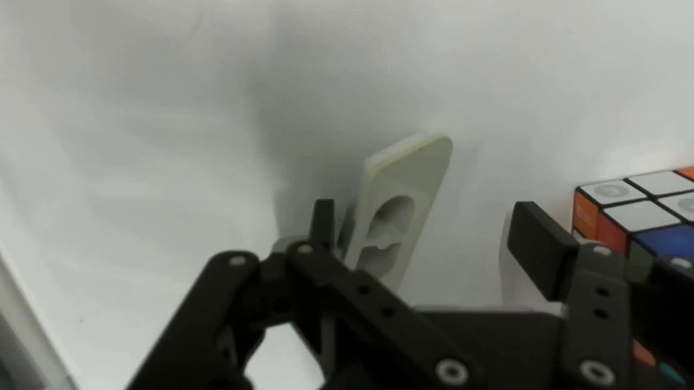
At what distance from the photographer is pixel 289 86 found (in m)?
0.151

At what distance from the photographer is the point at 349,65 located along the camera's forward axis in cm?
14.8

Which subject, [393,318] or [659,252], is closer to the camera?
[393,318]

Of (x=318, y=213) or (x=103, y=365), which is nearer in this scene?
(x=318, y=213)

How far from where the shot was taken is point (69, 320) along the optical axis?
204mm

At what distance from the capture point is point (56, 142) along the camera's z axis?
162 millimetres

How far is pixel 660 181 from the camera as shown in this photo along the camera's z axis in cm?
15.3

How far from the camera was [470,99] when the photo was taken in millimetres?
152

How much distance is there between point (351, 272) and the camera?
10.1 centimetres

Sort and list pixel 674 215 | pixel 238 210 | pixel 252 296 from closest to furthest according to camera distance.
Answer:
1. pixel 252 296
2. pixel 674 215
3. pixel 238 210

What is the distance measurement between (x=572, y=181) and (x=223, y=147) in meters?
0.144

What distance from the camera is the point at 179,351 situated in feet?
0.262

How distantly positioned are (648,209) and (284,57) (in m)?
0.142

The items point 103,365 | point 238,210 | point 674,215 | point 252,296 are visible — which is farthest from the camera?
point 103,365

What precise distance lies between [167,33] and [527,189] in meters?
0.153

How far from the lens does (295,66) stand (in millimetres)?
148

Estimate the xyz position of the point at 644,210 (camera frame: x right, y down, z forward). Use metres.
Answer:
(0.105, 0.005, 0.141)

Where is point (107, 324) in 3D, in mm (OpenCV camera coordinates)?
(-124, 66, 205)

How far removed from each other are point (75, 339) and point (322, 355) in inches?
6.97

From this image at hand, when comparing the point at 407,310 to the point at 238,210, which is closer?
the point at 407,310

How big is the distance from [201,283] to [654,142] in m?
0.172

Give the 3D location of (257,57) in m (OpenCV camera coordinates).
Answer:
(-0.033, -0.052, 0.147)

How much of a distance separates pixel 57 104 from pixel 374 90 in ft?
0.406
